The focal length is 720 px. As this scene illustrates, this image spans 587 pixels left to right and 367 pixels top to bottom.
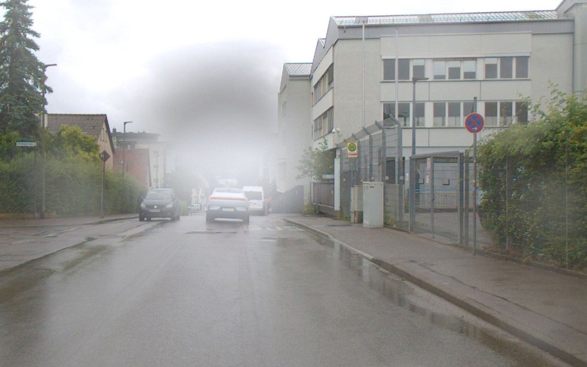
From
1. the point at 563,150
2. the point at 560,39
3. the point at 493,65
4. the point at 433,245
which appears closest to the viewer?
the point at 563,150

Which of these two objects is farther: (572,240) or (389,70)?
(389,70)

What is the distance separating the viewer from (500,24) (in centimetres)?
5438

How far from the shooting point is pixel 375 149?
88.5ft

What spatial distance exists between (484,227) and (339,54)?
41925mm

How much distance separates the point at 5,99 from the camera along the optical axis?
31162 mm

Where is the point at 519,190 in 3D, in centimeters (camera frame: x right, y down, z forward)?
(438, 12, 1413)

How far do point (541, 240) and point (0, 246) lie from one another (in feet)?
41.9

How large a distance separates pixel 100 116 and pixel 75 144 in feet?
69.6

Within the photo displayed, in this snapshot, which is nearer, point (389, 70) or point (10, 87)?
point (10, 87)

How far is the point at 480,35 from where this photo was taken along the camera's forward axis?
54.6 m

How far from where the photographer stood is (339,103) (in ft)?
184

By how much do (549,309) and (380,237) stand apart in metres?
12.0

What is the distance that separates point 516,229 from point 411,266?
2.32 m

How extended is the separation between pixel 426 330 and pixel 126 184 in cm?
4358

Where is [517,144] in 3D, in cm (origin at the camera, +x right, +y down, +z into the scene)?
(415, -69, 1351)

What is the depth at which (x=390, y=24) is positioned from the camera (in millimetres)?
55226

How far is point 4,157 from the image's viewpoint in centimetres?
3076

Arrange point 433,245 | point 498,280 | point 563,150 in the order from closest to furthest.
point 498,280
point 563,150
point 433,245

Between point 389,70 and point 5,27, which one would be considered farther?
point 389,70

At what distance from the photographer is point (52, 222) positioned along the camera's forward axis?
28696 mm

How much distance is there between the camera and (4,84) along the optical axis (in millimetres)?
31781

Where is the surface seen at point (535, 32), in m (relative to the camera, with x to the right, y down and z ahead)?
(17.96, -10.66, 54.08)
